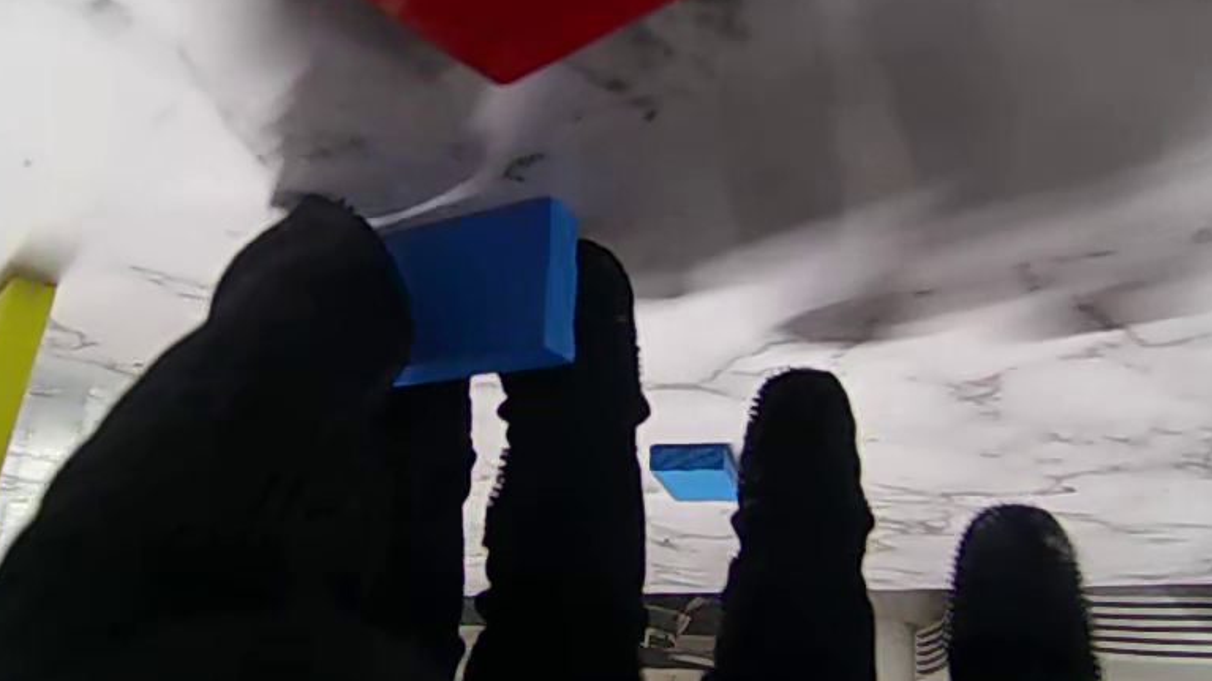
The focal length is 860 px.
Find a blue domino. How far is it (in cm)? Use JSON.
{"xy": [489, 263], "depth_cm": 11.0}
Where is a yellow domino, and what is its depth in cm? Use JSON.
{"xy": [18, 310], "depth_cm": 13.8}
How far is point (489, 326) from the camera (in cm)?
11.0
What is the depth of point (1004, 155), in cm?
9.4
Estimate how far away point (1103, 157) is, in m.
0.093
